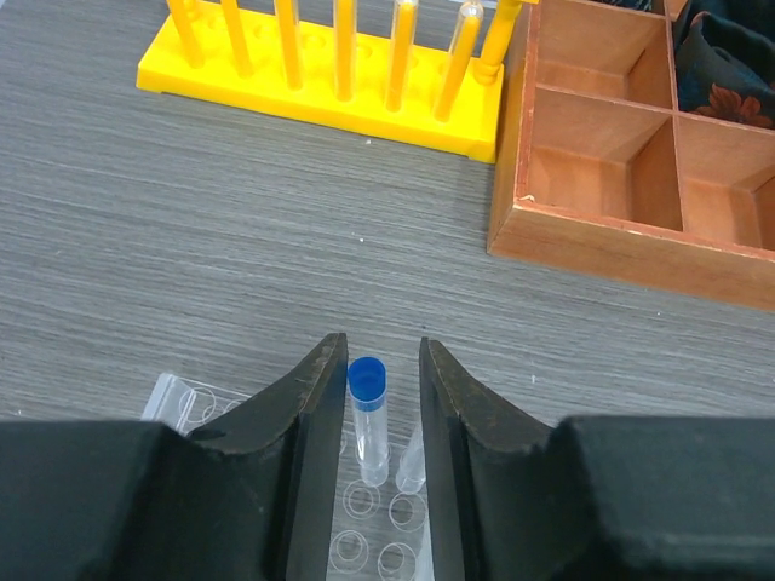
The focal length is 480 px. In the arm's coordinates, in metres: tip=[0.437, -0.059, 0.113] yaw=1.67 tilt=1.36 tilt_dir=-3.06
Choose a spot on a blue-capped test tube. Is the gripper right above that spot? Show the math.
Blue-capped test tube: pixel (367, 369)
Going straight down, the gripper lands at: (378, 357)
Gap right in the picture ~ -0.003 m
Gap up in the picture ~ -0.004 m
Picture right, in the arm's axes = (cos(yaw), sin(yaw)) = (cos(1.67), sin(1.67)) = (-0.099, 0.995)
Picture up, in the arm's axes = (-sin(yaw), cos(yaw)) = (-0.995, -0.099)
Move = gap right * picture right + gap up * picture up = -0.003 * (-0.099, 0.995) + (-0.004) * (-0.995, -0.099) = (0.004, -0.003) m
New position = tip + move = (0.437, -0.059) + (0.004, -0.003) = (0.441, -0.062) m
Distance to move = sqrt(0.004**2 + (-0.003)**2) = 0.005 m
Lined up (within 0.02 m)? 0.005 < 0.02, so yes
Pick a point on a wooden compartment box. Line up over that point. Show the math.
Wooden compartment box: pixel (620, 187)
Going straight down, the gripper lands at: (378, 357)
Gap right in the picture ~ 0.155 m
Gap up in the picture ~ 0.144 m
Picture right, in the arm's axes = (cos(yaw), sin(yaw)) = (cos(1.67), sin(1.67)) = (-0.099, 0.995)
Picture up, in the arm's axes = (-sin(yaw), cos(yaw)) = (-0.995, -0.099)
Move = gap right * picture right + gap up * picture up = 0.155 * (-0.099, 0.995) + 0.144 * (-0.995, -0.099) = (-0.159, 0.140) m
New position = tip + move = (0.437, -0.059) + (-0.159, 0.140) = (0.278, 0.081) m
Distance to move = sqrt((-0.159)**2 + 0.140**2) = 0.212 m
Lined up before the move (within 0.02 m)? 0.212 >= 0.02, so no
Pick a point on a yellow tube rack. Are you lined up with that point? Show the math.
Yellow tube rack: pixel (224, 53)
Going straight down, the gripper lands at: (378, 357)
Gap right in the picture ~ -0.100 m
Gap up in the picture ~ 0.222 m
Picture right, in the arm's axes = (cos(yaw), sin(yaw)) = (cos(1.67), sin(1.67)) = (-0.099, 0.995)
Picture up, in the arm's axes = (-sin(yaw), cos(yaw)) = (-0.995, -0.099)
Move = gap right * picture right + gap up * picture up = -0.100 * (-0.099, 0.995) + 0.222 * (-0.995, -0.099) = (-0.211, -0.121) m
New position = tip + move = (0.437, -0.059) + (-0.211, -0.121) = (0.226, -0.180) m
Distance to move = sqrt((-0.211)**2 + (-0.121)**2) = 0.243 m
Lined up (within 0.02 m)? 0.243 >= 0.02, so no
